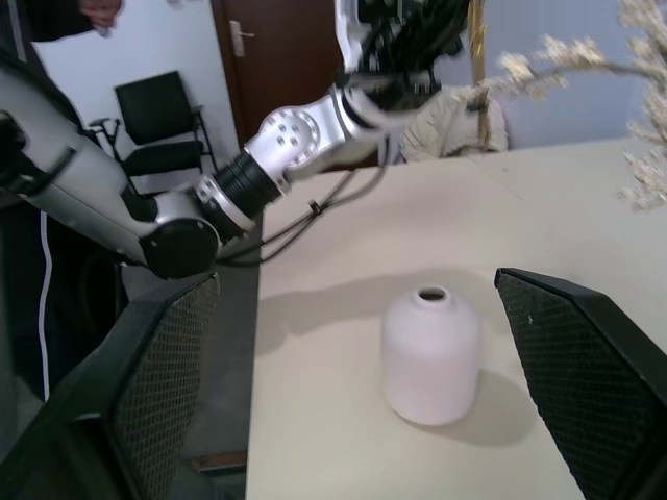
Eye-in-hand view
Query: Checking: how far is the spot at pixel x=435, y=441 from my camera right now?
(A) 30.0cm
(B) 16.8cm
Result: A
Query: Checking: how far is the spot at pixel x=507, y=302 from my camera right now?
(A) 3.6cm
(B) 9.8cm
(C) 6.0cm
(D) 16.1cm
Result: B
Query: Checking: how far is the spot at pixel x=588, y=349 from my camera right now?
(A) 1.7cm
(B) 3.4cm
(C) 6.8cm
(D) 0.9cm
Result: C
Query: Checking: how far is the spot at pixel x=249, y=199 from my camera right now?
(A) 169.6cm
(B) 36.4cm
(C) 78.6cm
Result: B
Query: Checking: how far is the spot at pixel x=261, y=179 from my camera right now?
(A) 35.9cm
(B) 50.9cm
Result: A
Query: Checking: how far is the spot at pixel x=533, y=343 from my camera right now?
(A) 3.0cm
(B) 8.6cm
(C) 5.1cm
(D) 1.8cm
Result: B
